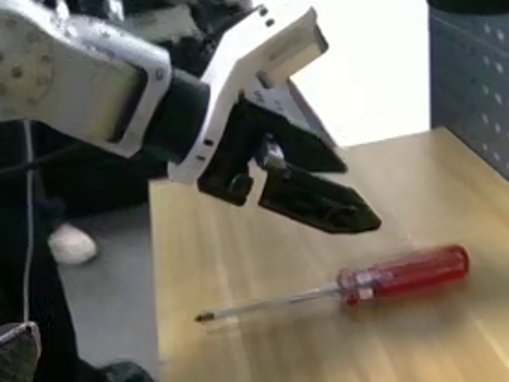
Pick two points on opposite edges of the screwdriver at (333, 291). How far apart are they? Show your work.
True size ≈ 18.3 cm
Edges: (204, 322), (468, 260)
Size in pixels = √((468 - 204)² + (322 - 260)²) = 271 px
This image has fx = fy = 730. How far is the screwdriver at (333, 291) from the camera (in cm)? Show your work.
Distance from the camera = focal length · true size / size in pixels = 730 · 18.3 / 271 = 49.3 cm
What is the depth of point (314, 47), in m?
0.40
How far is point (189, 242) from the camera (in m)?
0.61
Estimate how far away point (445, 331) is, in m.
0.45
